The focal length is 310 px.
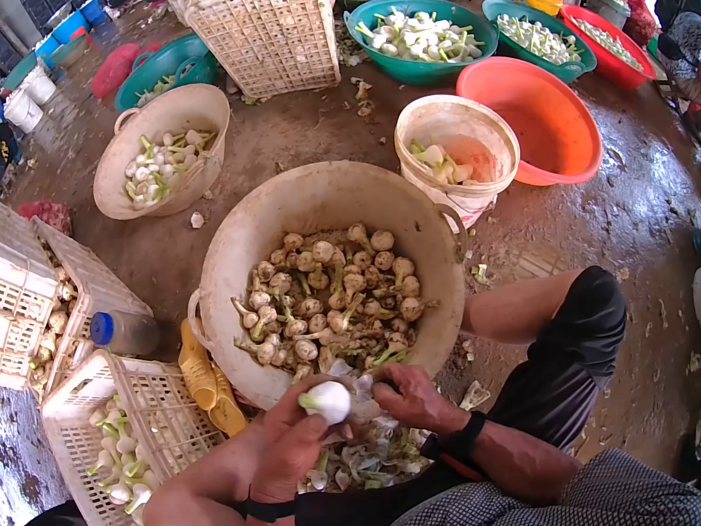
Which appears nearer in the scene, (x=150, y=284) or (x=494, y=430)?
(x=494, y=430)

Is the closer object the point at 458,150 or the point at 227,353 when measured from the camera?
the point at 227,353

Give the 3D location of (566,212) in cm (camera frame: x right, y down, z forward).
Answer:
(66.8, -15.3, 77.2)

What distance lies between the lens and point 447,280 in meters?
0.581

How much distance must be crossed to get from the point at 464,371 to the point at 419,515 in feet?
1.388

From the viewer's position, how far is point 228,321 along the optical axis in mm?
615

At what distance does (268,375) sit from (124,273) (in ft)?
2.151

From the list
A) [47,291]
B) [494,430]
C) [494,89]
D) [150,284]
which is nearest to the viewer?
[494,430]

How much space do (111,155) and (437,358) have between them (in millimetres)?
1206

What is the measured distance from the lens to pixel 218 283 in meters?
0.621

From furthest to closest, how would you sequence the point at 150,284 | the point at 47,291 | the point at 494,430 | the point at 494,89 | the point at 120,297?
the point at 494,89, the point at 150,284, the point at 120,297, the point at 47,291, the point at 494,430

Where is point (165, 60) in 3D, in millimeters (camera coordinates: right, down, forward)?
(-927, -1066, 1131)

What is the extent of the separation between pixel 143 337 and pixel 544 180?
1.125 metres

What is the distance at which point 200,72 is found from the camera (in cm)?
95.3

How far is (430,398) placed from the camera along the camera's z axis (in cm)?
35.3

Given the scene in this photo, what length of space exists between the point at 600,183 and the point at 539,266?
0.486 meters

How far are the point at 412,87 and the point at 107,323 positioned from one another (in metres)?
1.143

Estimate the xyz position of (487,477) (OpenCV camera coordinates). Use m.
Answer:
(0.190, 0.281, 0.307)

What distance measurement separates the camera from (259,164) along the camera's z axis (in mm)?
891

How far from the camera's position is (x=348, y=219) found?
77.2cm

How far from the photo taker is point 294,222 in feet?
2.534

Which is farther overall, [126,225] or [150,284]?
[126,225]

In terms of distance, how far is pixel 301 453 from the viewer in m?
0.279
